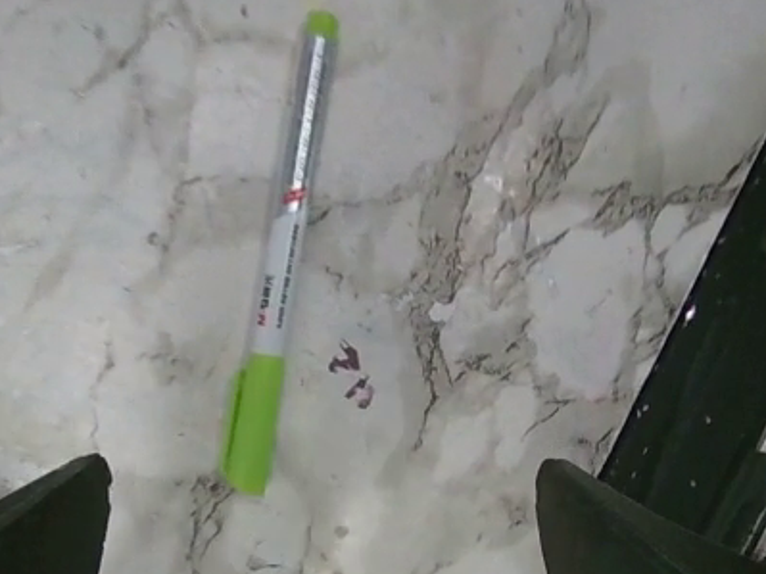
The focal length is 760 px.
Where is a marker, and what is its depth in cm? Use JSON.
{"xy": [248, 438], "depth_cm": 22.3}
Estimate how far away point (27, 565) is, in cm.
11.2
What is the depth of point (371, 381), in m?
0.24
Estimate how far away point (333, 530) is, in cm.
23.9
